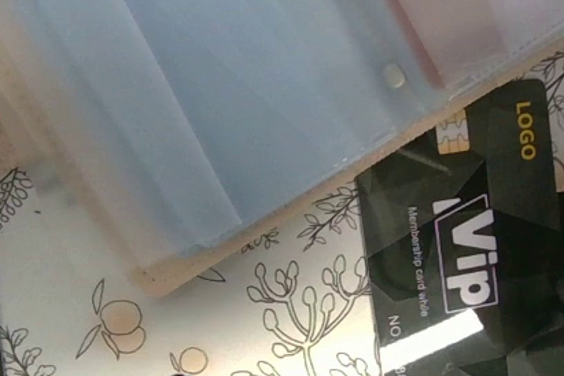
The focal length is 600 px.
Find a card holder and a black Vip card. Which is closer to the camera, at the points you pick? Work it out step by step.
Card holder: pixel (242, 15), depth ~ 13.4 cm
Black Vip card: pixel (456, 196), depth ~ 15.5 cm
Compare the depths: 13.4 < 15.5
Answer: card holder
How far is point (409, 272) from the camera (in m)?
0.15
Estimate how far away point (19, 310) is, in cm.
13.8
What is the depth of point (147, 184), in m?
0.13
